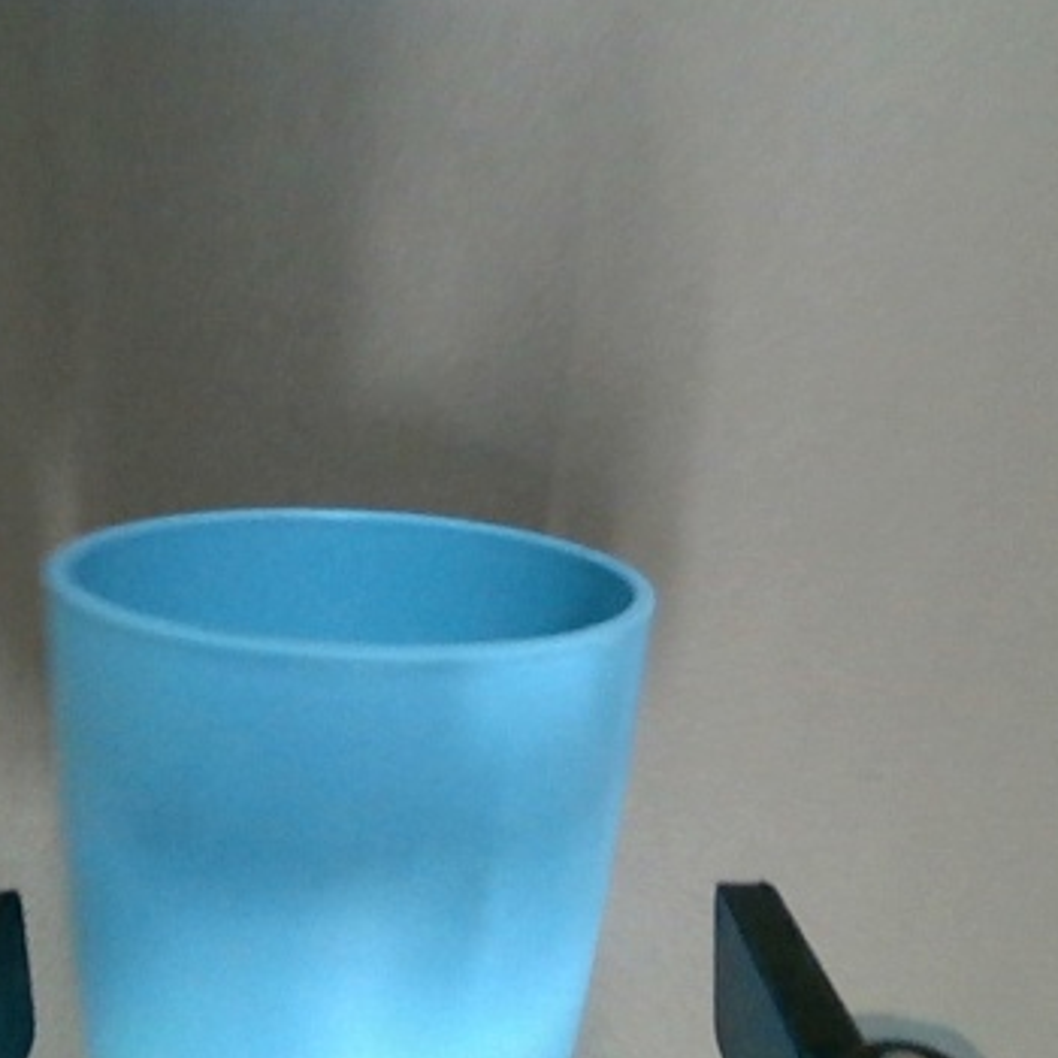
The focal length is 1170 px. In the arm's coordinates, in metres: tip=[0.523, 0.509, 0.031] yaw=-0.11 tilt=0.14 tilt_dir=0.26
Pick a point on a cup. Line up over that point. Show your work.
Cup: at (340, 835)
Where the gripper would land: (375, 932)
Error right in the picture: about -0.005 m
Error up in the picture: about 0.026 m
Picture right, in the arm's axes = (cos(yaw), sin(yaw)) = (cos(-0.11), sin(-0.11)) = (0.994, -0.110)
Picture up, in the arm's axes = (-sin(yaw), cos(yaw)) = (0.110, 0.994)
Move = error right * picture right + error up * picture up = -0.005 * (0.994, -0.110) + 0.026 * (0.110, 0.994) = (-0.002, 0.026) m
Target = tip + move = (0.523, 0.509) + (-0.002, 0.026) = (0.521, 0.535) m
Length of the move = sqrt((-0.002)^2 + 0.026^2) = 0.026 m
Already lined up (within 0.02 m)? 0.026 >= 0.02, so no
